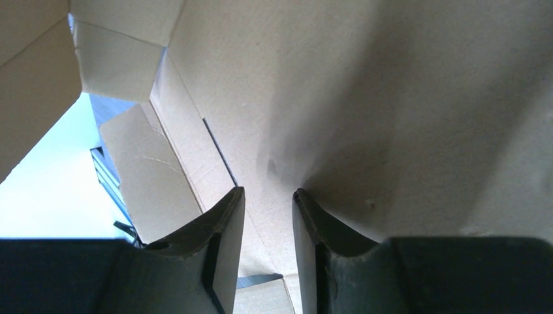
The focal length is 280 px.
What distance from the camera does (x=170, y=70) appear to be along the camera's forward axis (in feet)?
0.701

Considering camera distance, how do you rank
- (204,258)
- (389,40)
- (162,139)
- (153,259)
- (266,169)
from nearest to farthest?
(153,259), (204,258), (389,40), (266,169), (162,139)

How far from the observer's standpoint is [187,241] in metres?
0.077

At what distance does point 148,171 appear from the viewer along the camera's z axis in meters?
0.264

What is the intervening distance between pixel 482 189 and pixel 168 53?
208 mm

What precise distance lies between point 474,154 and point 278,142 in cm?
8.8

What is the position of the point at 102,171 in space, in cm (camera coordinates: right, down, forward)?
(-34.1, 2.8, 54.3)

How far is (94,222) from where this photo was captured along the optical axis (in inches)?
24.56

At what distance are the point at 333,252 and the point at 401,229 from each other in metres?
0.062

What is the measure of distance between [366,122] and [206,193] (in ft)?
0.523

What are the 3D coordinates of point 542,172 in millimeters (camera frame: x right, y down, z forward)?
(74, 4, 78)

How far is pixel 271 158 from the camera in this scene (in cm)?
16.0

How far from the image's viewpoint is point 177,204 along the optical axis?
0.831ft

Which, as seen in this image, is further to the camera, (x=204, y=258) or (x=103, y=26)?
(x=103, y=26)

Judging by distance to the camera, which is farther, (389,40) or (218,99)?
(218,99)

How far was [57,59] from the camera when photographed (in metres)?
0.171

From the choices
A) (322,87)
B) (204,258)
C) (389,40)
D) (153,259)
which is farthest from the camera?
(322,87)

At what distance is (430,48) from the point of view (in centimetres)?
8.9

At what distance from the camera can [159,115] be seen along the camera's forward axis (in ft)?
0.832

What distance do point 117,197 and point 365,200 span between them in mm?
514

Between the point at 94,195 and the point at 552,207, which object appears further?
the point at 94,195

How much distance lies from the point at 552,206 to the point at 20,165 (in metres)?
0.665

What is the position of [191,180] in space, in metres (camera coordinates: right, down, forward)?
(-0.074, 0.020, 0.246)
